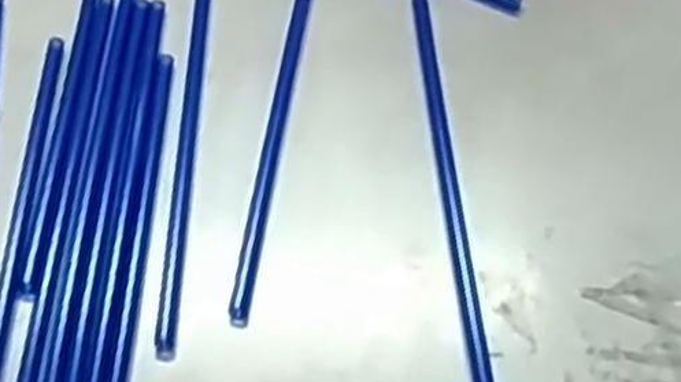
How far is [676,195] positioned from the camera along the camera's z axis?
20.14 inches

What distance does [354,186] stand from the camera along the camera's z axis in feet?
1.664

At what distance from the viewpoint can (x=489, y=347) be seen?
45.8cm

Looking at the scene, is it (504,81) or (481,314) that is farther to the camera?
(504,81)

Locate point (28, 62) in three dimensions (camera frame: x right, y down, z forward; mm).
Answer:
(-161, -66, 545)

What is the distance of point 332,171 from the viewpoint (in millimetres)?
512

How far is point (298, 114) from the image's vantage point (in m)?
0.530

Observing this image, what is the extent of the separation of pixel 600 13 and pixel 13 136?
1.020 ft

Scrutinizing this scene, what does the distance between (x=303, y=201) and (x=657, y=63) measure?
0.659ft

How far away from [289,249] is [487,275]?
88 millimetres

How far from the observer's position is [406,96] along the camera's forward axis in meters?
0.534

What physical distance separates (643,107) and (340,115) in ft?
0.495

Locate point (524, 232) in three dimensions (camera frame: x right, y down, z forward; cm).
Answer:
(8.3, 1.8, 50.0)

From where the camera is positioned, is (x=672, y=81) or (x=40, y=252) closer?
(x=40, y=252)

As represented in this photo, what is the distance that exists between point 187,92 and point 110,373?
0.154 metres

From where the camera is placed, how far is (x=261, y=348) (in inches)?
18.17

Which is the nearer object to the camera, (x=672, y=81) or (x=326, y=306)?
(x=326, y=306)

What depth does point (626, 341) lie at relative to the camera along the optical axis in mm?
463

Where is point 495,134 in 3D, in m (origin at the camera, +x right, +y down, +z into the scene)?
(0.075, -0.027, 0.528)

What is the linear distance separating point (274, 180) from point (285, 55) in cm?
7.8

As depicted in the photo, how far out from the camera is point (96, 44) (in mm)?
553
